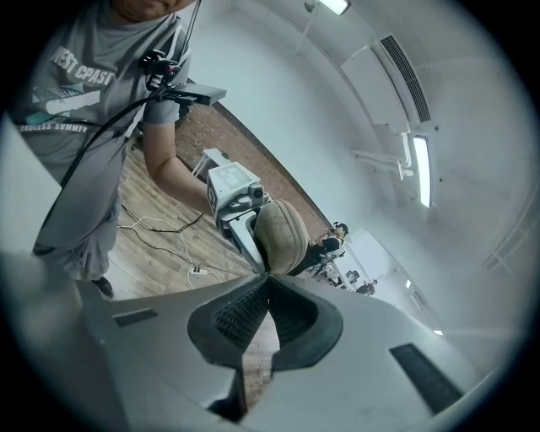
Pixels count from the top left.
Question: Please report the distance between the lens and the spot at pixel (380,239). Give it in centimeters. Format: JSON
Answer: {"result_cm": 285.0}

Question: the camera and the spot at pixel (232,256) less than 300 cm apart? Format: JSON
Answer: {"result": true}

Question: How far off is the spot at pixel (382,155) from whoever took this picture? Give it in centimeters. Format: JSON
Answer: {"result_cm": 166.3}

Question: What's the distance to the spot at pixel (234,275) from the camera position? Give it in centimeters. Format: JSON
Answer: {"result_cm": 186.1}

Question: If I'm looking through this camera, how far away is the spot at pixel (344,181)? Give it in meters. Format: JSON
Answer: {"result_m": 2.953}

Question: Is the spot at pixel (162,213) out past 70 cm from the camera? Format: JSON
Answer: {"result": true}

